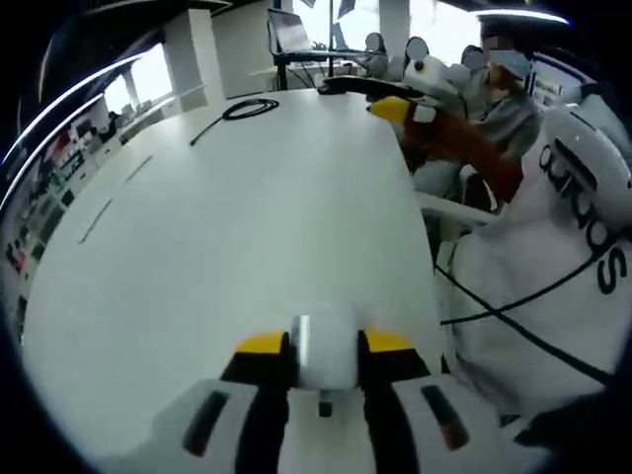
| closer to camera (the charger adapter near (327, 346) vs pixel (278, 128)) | The charger adapter near (327, 346). |
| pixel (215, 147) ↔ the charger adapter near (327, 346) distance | 15 inches. |
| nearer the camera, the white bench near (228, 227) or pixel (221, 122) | The white bench near (228, 227). |
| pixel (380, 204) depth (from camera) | 8 inches. |
